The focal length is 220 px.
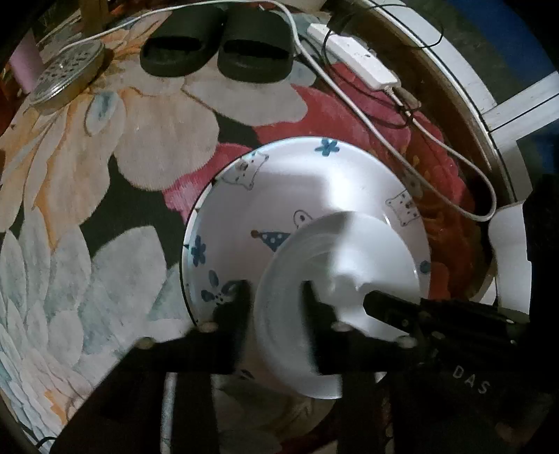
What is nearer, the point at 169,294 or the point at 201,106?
the point at 169,294

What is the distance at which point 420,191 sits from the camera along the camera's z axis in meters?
0.258

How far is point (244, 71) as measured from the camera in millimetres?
189

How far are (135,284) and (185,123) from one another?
0.509 ft

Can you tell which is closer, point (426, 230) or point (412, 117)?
point (426, 230)

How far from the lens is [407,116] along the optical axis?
0.290 meters

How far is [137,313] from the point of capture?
138mm

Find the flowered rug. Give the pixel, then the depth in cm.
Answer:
(104, 182), 14.5 cm

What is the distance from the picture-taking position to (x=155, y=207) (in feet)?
0.518

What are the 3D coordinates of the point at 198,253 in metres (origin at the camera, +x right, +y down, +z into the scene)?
(-0.046, 0.012, 0.118)

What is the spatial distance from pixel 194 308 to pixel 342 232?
0.328ft

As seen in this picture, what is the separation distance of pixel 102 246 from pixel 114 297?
1.73 inches

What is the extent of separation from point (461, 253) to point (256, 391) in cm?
37.1

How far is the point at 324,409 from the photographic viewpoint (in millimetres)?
153

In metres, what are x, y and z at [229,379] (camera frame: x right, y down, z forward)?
(-0.041, 0.124, 0.148)

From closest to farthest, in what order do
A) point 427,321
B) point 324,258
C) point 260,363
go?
point 427,321 < point 260,363 < point 324,258

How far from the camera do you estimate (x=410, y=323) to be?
99mm

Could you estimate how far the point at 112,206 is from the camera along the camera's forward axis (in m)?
0.145
